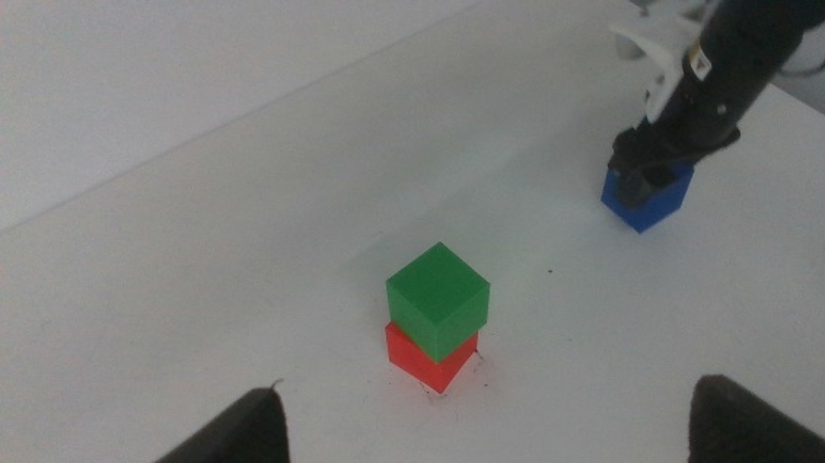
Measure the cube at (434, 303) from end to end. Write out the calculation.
True size ~ 6.5 cm
Edges: (405, 333), (470, 268)
Size in the image = sqrt((470 - 405)**2 + (333 - 268)**2) = 92 px
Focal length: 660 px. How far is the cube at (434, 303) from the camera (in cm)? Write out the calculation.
Distance = focal length * true size / size in the image = 660 * 6.5 / 92 = 46.6 cm
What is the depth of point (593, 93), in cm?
68.9
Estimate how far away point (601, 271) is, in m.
0.56
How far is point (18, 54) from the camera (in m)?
0.50
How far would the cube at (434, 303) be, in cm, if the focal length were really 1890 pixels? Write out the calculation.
Distance = focal length * true size / size in the image = 1890 * 6.5 / 92 = 133.5 cm
